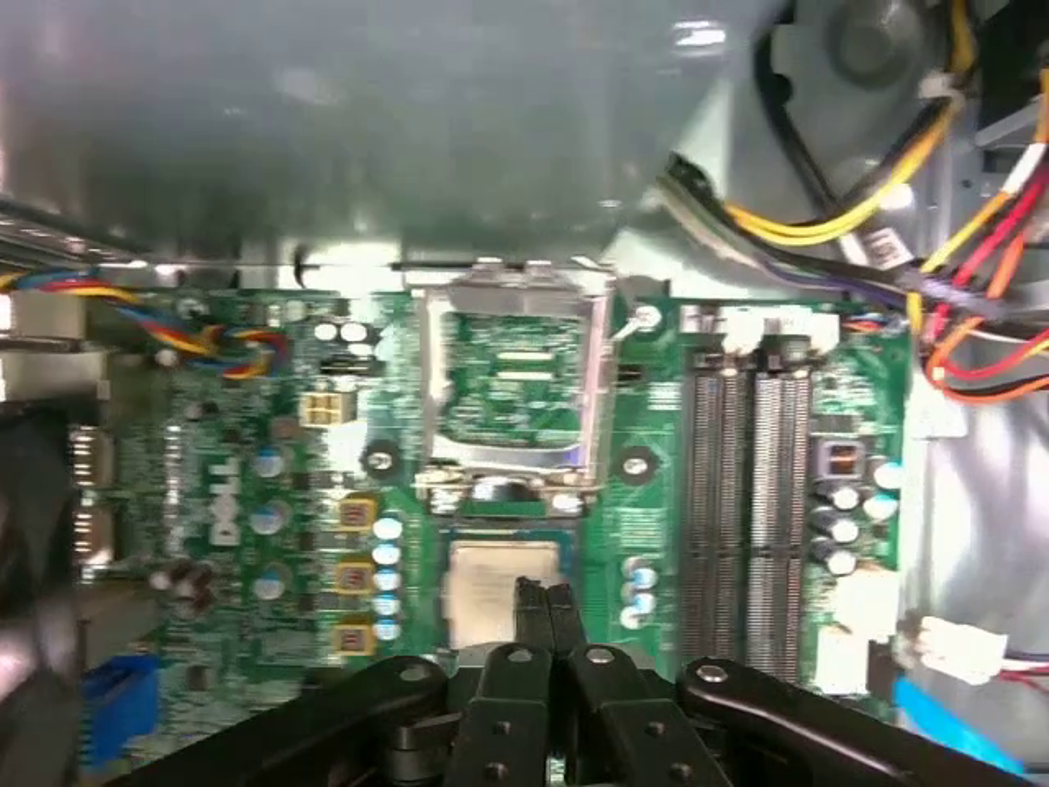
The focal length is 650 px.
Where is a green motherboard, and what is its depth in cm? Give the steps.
Location: (726, 528)
Endpoints: (113, 526), (895, 526)
Span in the image = 895 - 113 = 782 px
Physical span ≈ 23.2 cm
Depth = focal length * physical span / span in the image = 650 * 23.2 / 782 = 19.3 cm
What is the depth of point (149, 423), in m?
0.192
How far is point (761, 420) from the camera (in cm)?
18.6
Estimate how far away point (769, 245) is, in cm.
17.7
